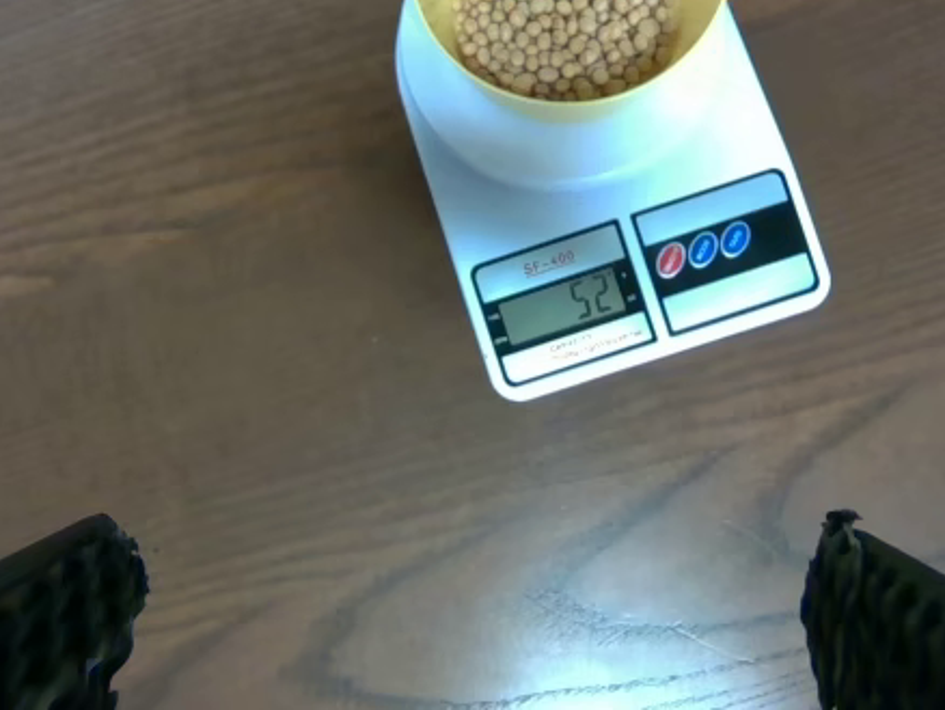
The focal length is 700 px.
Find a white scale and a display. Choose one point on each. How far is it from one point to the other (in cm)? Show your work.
White scale: at (639, 255), depth: about 30.2 cm
Display: at (577, 301), depth: about 30.5 cm
Offset across the image: about 3.3 cm
Depth offset = 30.5 - 30.2 = 0.3 cm
Distance = sqrt(offset across the image^2 + depth offset^2) = sqrt(3.3^2 + 0.3^2) = 3.3 cm
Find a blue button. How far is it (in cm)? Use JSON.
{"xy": [736, 234], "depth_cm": 30.0}
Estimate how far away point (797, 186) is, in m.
0.300
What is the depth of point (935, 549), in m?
0.293
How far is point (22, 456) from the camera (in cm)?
33.8
